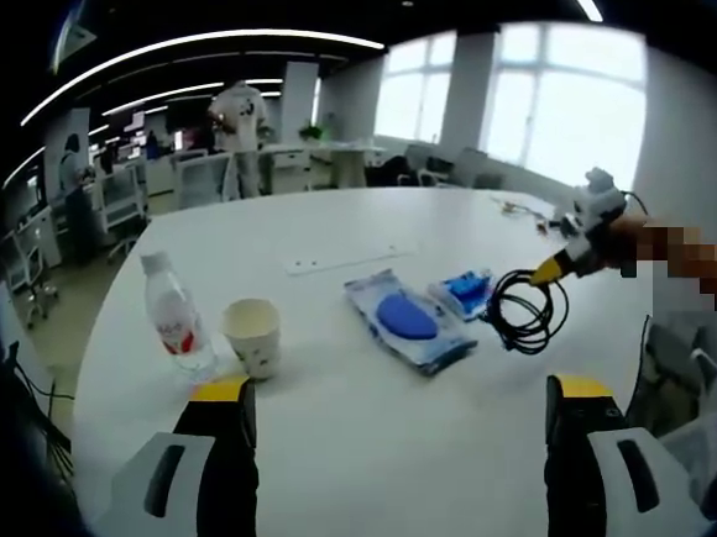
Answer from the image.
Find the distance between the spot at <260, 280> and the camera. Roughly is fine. roughly 47 centimeters
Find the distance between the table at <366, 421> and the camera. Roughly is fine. roughly 25 centimeters
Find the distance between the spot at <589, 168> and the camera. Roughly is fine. roughly 145 centimeters
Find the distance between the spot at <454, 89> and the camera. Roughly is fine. roughly 245 centimeters
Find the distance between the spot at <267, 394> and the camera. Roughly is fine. roughly 27 centimeters
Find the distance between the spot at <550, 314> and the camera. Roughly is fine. roughly 27 centimeters
